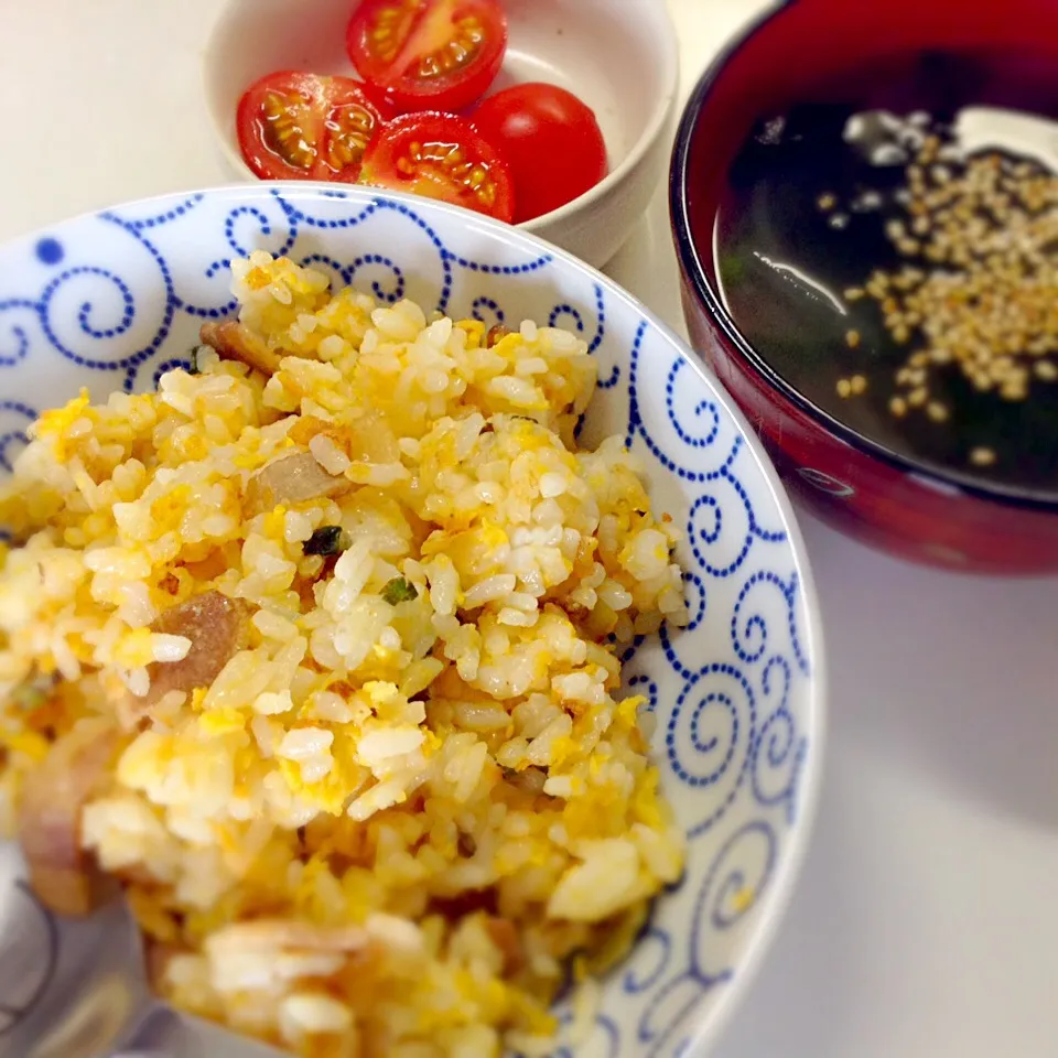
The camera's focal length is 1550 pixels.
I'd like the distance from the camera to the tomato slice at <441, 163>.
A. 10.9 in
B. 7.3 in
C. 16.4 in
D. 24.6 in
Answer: A.
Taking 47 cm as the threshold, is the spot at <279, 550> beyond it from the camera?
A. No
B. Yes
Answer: A.
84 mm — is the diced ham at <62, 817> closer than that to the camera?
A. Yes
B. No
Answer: B.
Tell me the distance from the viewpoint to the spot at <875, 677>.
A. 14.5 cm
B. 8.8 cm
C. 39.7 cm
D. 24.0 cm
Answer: D.
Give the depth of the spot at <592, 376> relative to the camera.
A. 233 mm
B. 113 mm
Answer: A.
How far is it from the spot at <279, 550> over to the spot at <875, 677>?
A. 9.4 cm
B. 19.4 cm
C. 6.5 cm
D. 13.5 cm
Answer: A.
